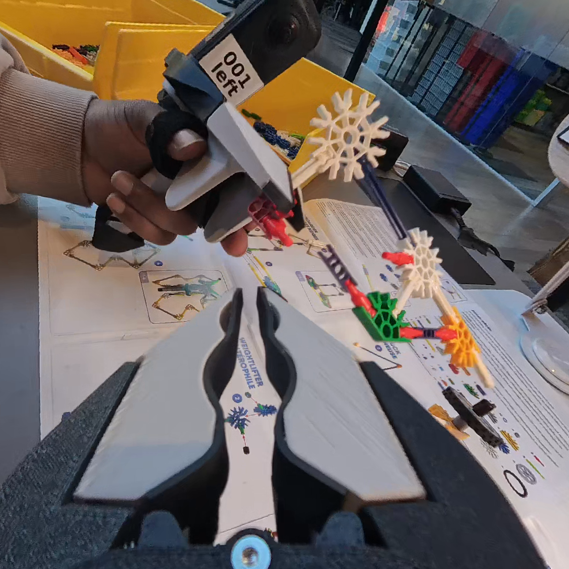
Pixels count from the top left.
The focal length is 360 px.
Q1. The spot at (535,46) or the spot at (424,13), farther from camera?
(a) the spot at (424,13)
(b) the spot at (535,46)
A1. a

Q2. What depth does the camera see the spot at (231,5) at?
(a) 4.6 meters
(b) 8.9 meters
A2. a

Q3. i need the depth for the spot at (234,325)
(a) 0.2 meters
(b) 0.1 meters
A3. b

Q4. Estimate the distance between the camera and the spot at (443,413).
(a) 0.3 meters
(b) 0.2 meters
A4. a

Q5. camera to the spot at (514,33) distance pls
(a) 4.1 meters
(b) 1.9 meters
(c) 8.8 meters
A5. a

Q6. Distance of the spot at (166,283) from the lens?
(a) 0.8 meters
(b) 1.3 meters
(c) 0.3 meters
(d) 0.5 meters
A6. c

